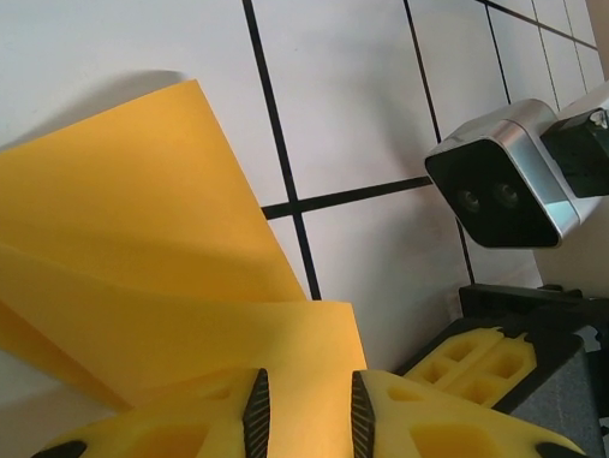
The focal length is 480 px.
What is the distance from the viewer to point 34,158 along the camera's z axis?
3.69 inches

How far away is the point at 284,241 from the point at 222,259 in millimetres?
23

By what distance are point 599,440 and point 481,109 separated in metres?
0.177

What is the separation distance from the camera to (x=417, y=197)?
194 millimetres

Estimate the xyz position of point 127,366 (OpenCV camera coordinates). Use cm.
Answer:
(-3.7, 2.9, 9.9)

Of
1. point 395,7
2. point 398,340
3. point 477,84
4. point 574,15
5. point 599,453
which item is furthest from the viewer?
point 574,15

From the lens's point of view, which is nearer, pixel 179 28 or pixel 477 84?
pixel 179 28

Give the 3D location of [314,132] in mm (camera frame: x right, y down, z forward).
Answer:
(3, -32, 156)

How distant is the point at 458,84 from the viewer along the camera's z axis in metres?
0.239

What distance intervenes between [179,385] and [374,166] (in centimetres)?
10.5

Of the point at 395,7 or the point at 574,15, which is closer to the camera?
the point at 395,7

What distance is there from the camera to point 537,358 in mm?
128

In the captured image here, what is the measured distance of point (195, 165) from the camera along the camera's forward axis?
4.71 inches

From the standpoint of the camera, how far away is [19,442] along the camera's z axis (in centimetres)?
8.6

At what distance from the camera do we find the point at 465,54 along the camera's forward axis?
251 mm

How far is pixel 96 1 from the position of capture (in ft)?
0.357

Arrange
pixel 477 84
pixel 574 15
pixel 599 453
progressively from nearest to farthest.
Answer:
pixel 599 453, pixel 477 84, pixel 574 15

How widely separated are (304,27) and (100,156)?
90 mm

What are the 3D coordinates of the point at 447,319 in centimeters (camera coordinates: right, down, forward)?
(5.9, 3.7, 19.6)

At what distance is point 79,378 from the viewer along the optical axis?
0.094 m

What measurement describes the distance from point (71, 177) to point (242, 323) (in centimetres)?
5.1

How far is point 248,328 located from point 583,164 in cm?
10.1

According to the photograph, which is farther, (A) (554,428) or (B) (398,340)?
(B) (398,340)
